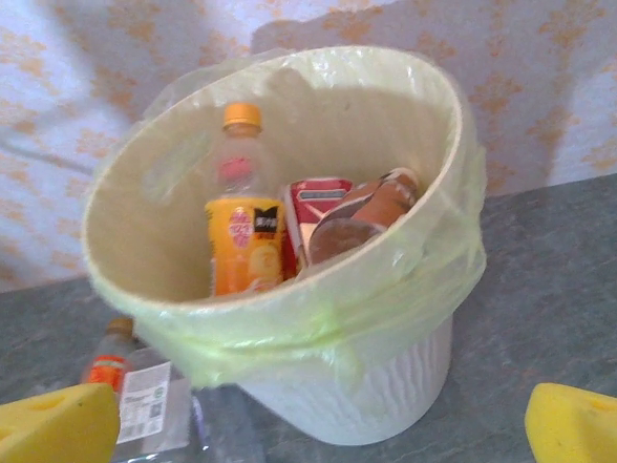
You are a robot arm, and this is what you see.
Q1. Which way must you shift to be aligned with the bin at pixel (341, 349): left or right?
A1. right

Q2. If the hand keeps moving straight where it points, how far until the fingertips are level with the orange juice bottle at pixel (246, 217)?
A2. approx. 21.5 centimetres

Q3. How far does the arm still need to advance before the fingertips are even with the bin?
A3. approx. 9.9 centimetres

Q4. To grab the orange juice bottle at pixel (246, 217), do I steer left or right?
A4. left

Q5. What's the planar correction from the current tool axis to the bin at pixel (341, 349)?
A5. right: 1.0 centimetres and down: 6.6 centimetres

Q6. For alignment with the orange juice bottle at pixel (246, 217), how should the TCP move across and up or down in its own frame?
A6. left: 5.6 centimetres and down: 4.0 centimetres

